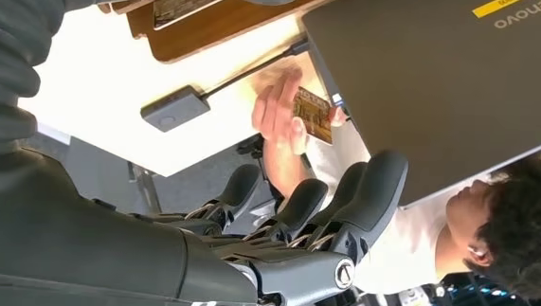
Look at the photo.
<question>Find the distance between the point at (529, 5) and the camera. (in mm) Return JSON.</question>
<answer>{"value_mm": 339}</answer>
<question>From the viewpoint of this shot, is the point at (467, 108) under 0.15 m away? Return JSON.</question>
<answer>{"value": false}</answer>
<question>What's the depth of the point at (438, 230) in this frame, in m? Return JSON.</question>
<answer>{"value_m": 0.852}</answer>
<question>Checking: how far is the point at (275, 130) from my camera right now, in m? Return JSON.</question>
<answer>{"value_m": 0.543}</answer>
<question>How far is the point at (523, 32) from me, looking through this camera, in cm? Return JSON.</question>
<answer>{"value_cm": 32.7}</answer>
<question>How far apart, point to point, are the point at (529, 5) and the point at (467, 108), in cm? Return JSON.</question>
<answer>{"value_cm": 12.3}</answer>
